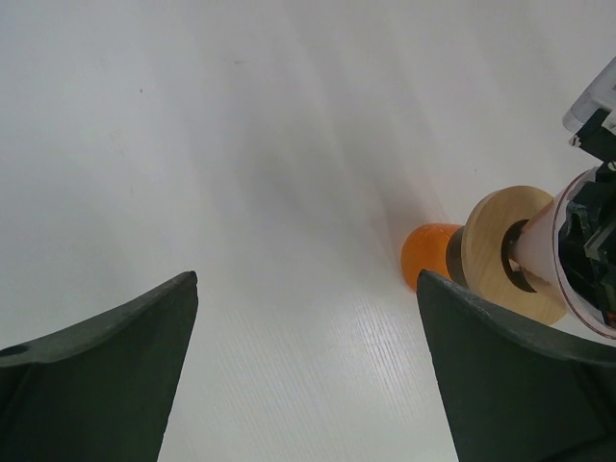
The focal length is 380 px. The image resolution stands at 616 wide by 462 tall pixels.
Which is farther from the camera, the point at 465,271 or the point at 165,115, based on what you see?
the point at 165,115

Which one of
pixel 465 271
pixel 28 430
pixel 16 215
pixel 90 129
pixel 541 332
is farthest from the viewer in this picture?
pixel 90 129

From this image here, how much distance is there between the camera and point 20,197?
332 millimetres

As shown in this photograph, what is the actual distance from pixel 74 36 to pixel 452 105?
42.6 centimetres

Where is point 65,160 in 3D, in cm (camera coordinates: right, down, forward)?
(-22.7, -6.8, 34.5)

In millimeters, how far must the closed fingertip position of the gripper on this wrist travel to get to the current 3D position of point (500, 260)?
226

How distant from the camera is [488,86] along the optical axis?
498 millimetres

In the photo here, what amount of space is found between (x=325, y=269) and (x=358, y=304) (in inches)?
2.13

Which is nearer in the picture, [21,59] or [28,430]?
[28,430]

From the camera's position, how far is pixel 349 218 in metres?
0.420

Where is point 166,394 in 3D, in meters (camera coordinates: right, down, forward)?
(-0.046, 0.051, 0.118)

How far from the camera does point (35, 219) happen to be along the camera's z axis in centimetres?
33.3

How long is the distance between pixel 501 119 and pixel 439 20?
154 mm

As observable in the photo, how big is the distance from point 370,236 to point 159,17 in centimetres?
32.0

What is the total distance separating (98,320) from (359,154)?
1.216 ft

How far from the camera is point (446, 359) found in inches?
4.68

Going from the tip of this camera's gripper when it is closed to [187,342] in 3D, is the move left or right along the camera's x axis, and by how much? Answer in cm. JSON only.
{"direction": "left", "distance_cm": 4.4}

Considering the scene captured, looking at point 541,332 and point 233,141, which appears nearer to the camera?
point 541,332

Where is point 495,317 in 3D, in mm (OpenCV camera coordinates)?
(47, 21, 96)

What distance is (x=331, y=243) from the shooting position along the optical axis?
0.410 metres

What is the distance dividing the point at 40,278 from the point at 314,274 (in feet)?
0.829

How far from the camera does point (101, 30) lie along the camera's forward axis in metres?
0.367

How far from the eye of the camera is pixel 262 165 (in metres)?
0.398

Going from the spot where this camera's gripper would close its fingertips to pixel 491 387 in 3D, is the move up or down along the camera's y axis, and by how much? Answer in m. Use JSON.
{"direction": "down", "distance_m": 0.019}

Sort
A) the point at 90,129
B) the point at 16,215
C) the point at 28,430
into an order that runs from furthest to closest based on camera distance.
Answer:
1. the point at 90,129
2. the point at 16,215
3. the point at 28,430

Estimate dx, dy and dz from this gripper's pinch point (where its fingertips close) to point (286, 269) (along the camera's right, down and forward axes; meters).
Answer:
(-0.024, 0.020, 0.243)

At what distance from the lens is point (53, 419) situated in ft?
0.218
